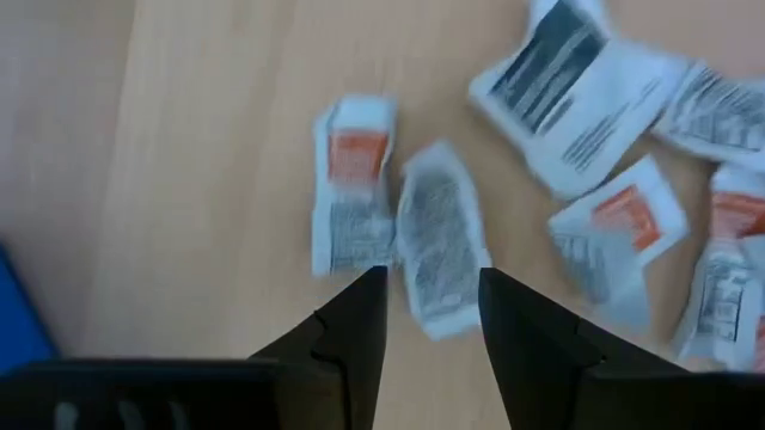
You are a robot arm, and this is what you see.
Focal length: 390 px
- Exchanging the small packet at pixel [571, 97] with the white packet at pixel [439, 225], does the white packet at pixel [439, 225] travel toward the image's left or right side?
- Right
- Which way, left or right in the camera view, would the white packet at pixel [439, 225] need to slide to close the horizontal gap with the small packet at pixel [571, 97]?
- Right
